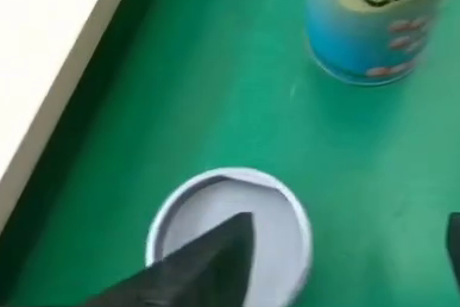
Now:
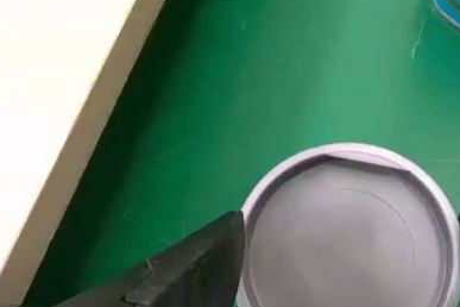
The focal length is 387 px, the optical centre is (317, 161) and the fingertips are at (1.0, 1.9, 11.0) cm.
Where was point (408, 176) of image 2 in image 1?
[279, 192]
